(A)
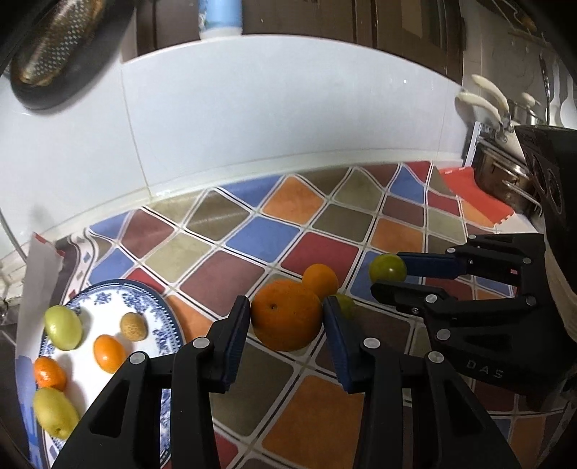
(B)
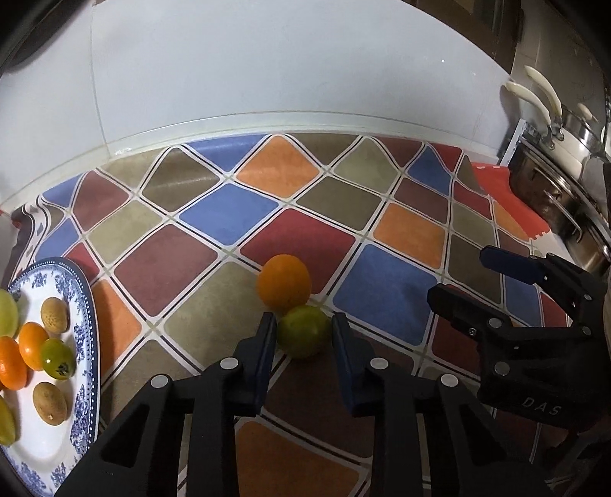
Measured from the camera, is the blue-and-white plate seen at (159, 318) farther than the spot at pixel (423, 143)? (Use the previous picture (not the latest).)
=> no
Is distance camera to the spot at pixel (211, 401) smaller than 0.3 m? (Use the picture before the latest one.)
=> yes
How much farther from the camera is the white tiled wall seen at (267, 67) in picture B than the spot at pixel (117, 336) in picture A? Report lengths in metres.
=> 0.040 m
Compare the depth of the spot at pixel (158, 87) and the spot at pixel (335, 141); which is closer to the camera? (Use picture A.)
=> the spot at pixel (158, 87)
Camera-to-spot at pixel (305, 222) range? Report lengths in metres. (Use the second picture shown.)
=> 0.201 m
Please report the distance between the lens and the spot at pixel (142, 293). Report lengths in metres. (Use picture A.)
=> 0.187 m
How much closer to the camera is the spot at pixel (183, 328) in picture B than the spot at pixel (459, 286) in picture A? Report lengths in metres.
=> 0.070 m
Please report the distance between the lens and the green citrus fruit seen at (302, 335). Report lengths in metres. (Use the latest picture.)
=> 0.111 m
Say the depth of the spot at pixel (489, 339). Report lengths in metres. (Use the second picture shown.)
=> 0.076 m
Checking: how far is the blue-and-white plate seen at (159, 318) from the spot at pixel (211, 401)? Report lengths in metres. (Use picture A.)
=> 0.087 m
